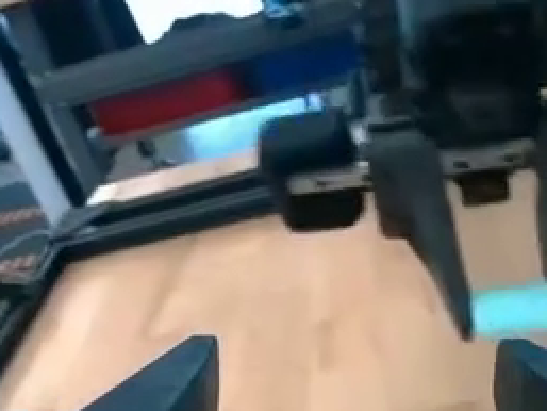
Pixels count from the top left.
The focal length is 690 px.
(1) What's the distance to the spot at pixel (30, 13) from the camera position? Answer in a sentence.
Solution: In camera coordinates, the spot at pixel (30, 13) has a depth of 2.4m.
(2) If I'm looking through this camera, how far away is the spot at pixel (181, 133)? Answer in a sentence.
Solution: In this image, the depth of the spot at pixel (181, 133) is roughly 2.6m.
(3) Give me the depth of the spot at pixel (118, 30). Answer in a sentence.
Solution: Measured from the camera, the spot at pixel (118, 30) is 2.7m away.
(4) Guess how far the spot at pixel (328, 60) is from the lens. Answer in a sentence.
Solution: The distance from the camera to the spot at pixel (328, 60) is 2.1m.
